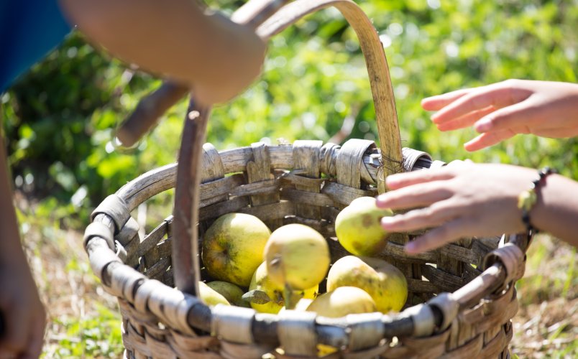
Taking its longest dimension, the yellow apple at (371, 281) measures about 7.6 cm.
Looking at the yellow apple at (371, 281) and the beaded bracelet, the camera sits closer to the beaded bracelet.
At its longest, the beaded bracelet measures roughly 5.3 cm.
